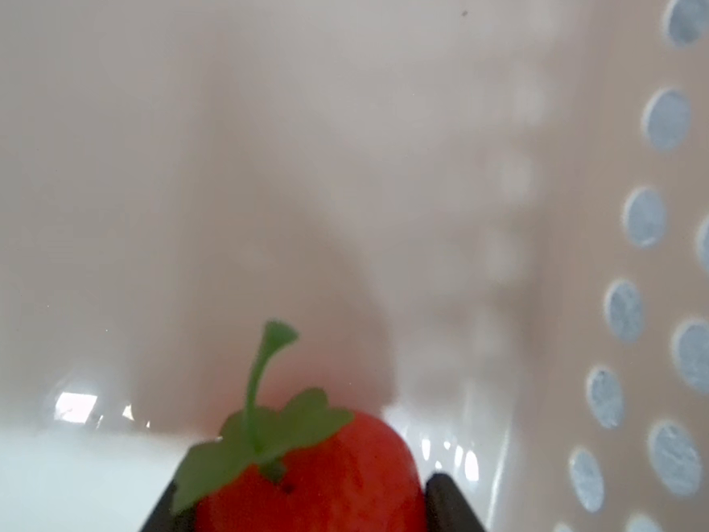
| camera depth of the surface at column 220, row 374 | 11.0 cm. |
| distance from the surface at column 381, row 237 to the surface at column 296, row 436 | 3.8 cm. |
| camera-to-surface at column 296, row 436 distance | 9.4 cm. |
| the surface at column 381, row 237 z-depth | 10.7 cm. |
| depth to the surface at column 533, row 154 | 10.7 cm. |
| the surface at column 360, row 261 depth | 10.8 cm. |
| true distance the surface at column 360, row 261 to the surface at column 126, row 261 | 4.5 cm. |
